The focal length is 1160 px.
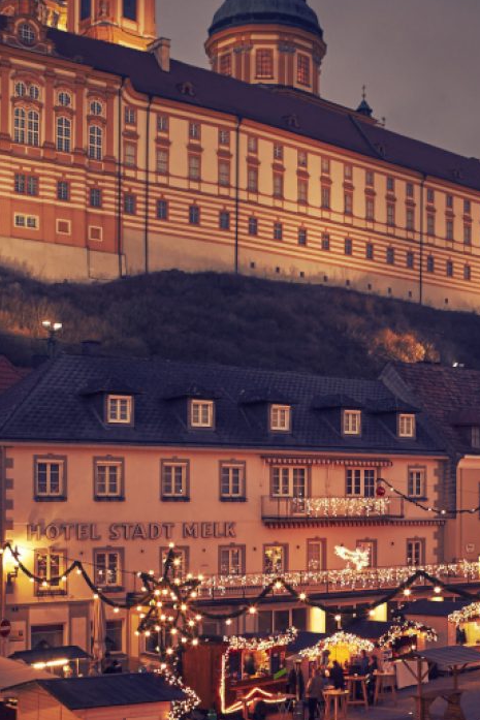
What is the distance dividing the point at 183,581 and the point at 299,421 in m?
17.3

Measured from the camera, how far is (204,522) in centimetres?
4089

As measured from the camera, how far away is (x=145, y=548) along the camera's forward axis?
129ft

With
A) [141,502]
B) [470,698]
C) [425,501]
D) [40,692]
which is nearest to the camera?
[40,692]

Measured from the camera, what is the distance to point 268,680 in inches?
1235

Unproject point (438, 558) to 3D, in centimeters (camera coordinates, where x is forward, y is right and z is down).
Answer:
(4670, 801, 802)

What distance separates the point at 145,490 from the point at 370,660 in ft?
32.7

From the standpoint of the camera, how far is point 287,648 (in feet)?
106

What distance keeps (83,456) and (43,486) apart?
1673 millimetres

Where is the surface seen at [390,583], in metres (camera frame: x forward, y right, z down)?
(44.69, 5.82, 8.62)

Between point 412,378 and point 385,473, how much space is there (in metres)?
6.23

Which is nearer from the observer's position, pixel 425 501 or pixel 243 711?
pixel 243 711

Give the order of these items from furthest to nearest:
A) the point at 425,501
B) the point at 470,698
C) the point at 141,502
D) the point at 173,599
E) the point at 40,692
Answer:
the point at 425,501 > the point at 141,502 > the point at 470,698 > the point at 173,599 > the point at 40,692

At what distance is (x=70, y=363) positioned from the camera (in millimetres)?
41401

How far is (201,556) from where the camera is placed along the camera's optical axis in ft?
134

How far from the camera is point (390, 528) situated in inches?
1793

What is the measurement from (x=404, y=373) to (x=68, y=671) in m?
25.4

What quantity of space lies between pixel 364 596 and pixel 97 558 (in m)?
10.8

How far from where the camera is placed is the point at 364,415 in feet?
154

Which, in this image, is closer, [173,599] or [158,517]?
[173,599]

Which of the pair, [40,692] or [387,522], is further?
[387,522]

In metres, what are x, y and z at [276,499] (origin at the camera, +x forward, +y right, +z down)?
(42.45, 1.32, 5.10)

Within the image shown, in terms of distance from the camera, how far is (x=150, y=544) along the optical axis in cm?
3949
